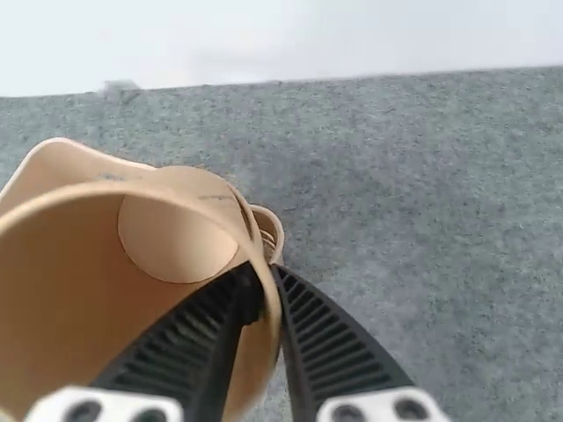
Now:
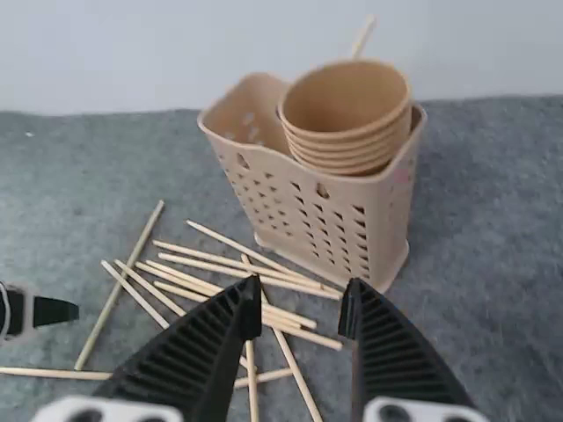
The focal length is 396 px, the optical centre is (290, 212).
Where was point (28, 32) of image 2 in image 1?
out of view
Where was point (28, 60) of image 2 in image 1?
out of view
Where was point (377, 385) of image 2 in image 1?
on the gripper
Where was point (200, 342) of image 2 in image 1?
on the gripper
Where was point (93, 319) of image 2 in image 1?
out of view
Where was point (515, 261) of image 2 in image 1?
[388, 304]
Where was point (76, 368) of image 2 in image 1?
out of view
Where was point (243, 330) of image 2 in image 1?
on the gripper
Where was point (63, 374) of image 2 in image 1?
out of view
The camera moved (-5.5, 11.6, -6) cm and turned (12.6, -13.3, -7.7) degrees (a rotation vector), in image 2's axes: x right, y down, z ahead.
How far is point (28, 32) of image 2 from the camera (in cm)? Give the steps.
In image 1: out of view, so can't triangulate
Estimated depth: about 55.6 cm
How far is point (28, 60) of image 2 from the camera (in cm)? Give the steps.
In image 1: out of view, so can't triangulate
Estimated depth: about 59.7 cm
